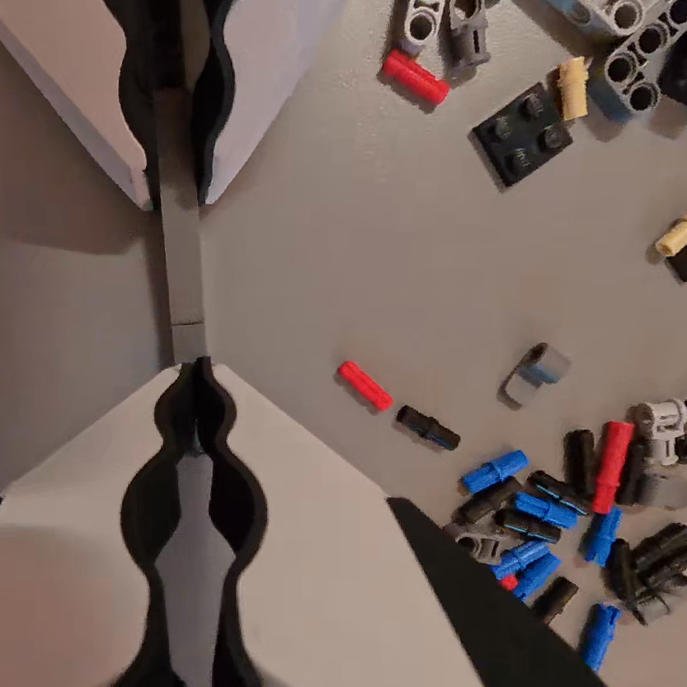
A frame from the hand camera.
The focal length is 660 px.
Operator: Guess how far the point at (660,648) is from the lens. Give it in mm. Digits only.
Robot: 198
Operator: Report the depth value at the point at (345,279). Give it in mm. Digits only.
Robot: 169
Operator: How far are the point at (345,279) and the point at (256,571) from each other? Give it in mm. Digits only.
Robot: 100
